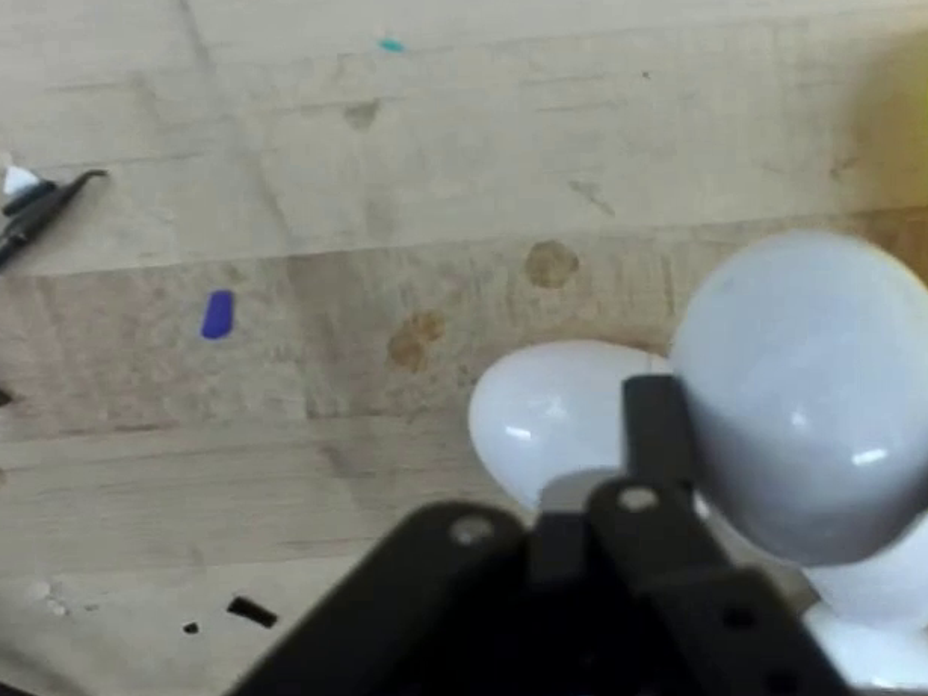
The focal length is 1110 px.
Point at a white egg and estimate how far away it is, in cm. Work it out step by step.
Pixel: (813, 356)
Opposite edges: (786, 233), (860, 558)
Size in the image = √((860 − 786)² + (558 − 233)²) = 333 px
Actual size ≈ 4.9 cm
Depth = focal length × actual size ÷ size in the image = 1110 × 4.9 ÷ 333 = 16.3 cm
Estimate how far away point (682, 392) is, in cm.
15.8
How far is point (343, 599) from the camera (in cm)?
10.5
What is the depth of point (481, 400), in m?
0.25
